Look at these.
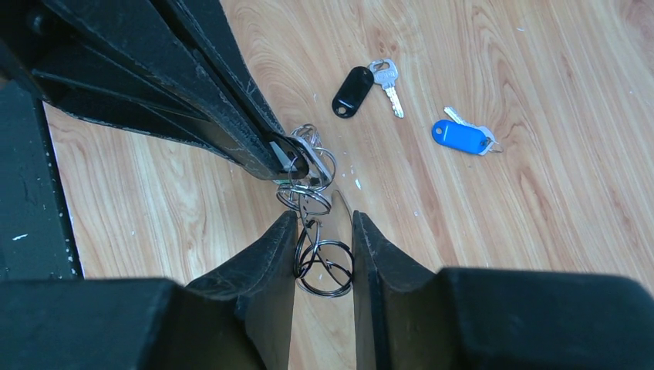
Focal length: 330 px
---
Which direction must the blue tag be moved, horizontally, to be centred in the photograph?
left
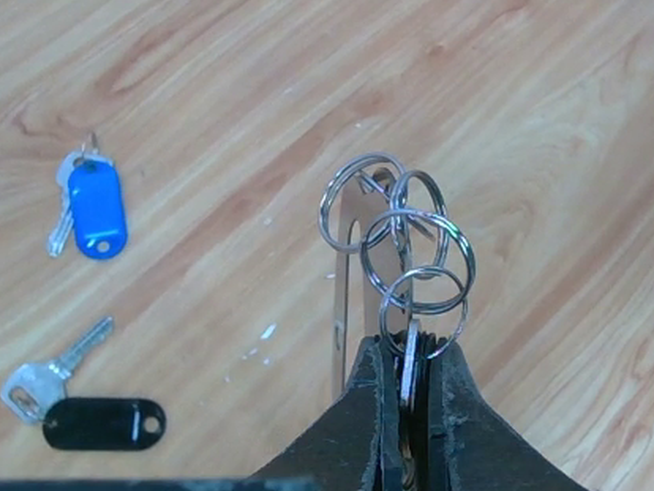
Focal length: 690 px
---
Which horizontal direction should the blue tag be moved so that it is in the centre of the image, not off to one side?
right
